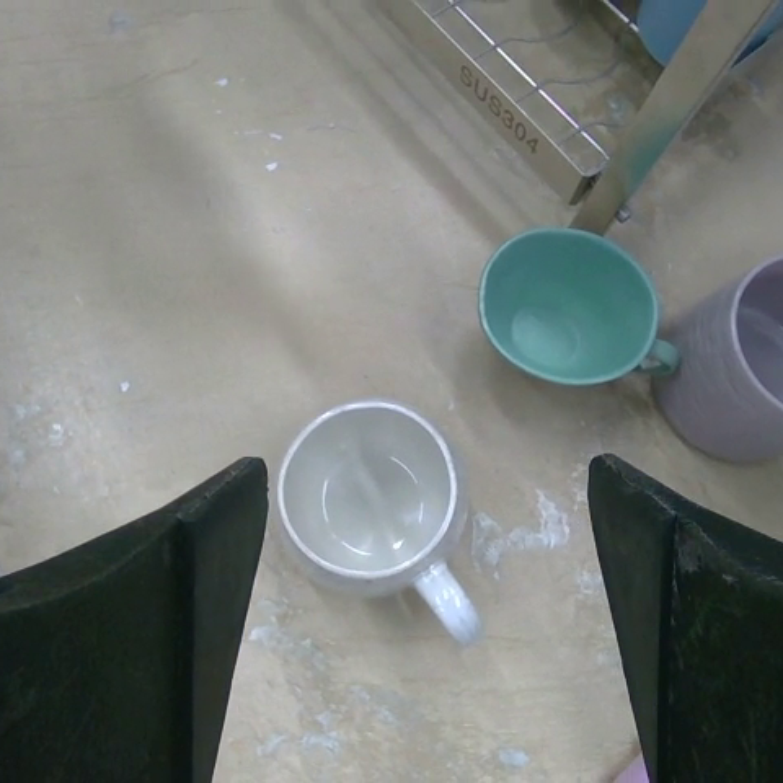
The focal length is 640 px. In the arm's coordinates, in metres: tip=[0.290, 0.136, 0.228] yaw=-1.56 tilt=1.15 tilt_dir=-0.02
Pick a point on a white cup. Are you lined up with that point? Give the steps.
White cup: pixel (372, 485)
Spot straight below the gripper: (409, 524)
Gap right in the picture: about -0.020 m
Gap up in the picture: about 0.021 m
Picture right, in the arm's axes = (cos(yaw), sin(yaw)) = (cos(-1.56), sin(-1.56)) = (0.011, -1.000)
Picture up, in the arm's axes = (-sin(yaw), cos(yaw)) = (1.000, 0.011)
Move = gap right * picture right + gap up * picture up = -0.020 * (0.011, -1.000) + 0.021 * (1.000, 0.011) = (0.021, 0.020) m
New position = tip + move = (0.290, 0.136) + (0.021, 0.020) = (0.311, 0.156) m
Distance to move = sqrt(0.021^2 + 0.020^2) = 0.029 m
Lined up (within 0.02 m)? 0.029 >= 0.02, so no
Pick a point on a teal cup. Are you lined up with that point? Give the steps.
Teal cup: pixel (568, 302)
Spot straight below the gripper: (409, 524)
Gap right in the picture: about 0.093 m
Gap up in the picture: about 0.128 m
Picture right, in the arm's axes = (cos(yaw), sin(yaw)) = (cos(-1.56), sin(-1.56)) = (0.011, -1.000)
Picture up, in the arm's axes = (-sin(yaw), cos(yaw)) = (1.000, 0.011)
Move = gap right * picture right + gap up * picture up = 0.093 * (0.011, -1.000) + 0.128 * (1.000, 0.011) = (0.129, -0.092) m
New position = tip + move = (0.290, 0.136) + (0.129, -0.092) = (0.419, 0.044) m
Distance to move = sqrt(0.129^2 + (-0.092)^2) = 0.158 m
Lined up (within 0.02 m)? 0.158 >= 0.02, so no
